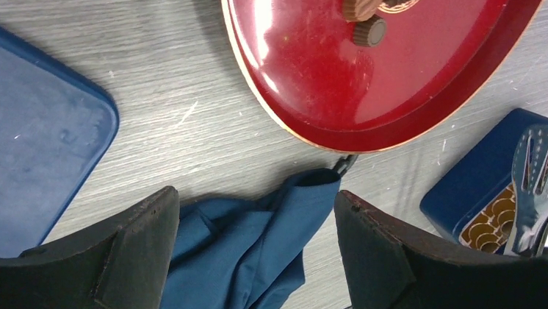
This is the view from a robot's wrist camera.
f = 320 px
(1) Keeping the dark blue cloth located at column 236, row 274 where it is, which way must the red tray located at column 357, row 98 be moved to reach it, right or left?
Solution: Left
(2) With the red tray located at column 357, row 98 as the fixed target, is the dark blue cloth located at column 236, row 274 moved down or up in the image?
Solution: Up
